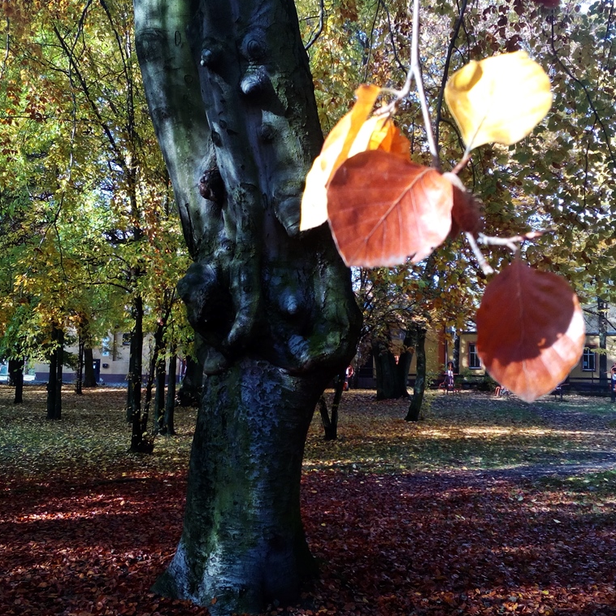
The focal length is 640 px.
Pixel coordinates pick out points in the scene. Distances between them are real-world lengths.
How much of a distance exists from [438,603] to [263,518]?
1587mm

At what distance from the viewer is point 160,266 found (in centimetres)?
948

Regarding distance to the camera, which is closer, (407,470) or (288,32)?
(288,32)

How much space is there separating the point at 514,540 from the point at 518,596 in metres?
1.91

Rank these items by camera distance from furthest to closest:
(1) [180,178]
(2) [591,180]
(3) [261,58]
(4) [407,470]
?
(4) [407,470]
(2) [591,180]
(1) [180,178]
(3) [261,58]

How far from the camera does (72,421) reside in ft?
59.1

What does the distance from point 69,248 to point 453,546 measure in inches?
368

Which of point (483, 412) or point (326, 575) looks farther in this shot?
point (483, 412)

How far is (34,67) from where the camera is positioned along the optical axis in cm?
832

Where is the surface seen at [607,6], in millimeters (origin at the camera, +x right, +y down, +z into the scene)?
(3402, -3430, 7348)

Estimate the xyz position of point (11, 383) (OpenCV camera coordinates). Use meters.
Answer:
(-15.19, 3.90, 32.82)

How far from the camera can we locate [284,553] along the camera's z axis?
423cm

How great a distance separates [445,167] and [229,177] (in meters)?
2.70

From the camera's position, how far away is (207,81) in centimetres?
358

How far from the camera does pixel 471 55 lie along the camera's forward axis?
615 centimetres

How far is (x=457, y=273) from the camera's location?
6938mm

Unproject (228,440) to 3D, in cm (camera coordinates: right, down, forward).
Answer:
(-51, 85, 410)

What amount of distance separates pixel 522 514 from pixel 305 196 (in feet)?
27.6

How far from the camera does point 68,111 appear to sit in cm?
903

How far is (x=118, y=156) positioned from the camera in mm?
9576

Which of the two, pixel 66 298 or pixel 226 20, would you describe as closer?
pixel 226 20

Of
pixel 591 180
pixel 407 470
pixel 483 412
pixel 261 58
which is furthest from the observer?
pixel 483 412

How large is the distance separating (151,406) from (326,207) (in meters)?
20.4
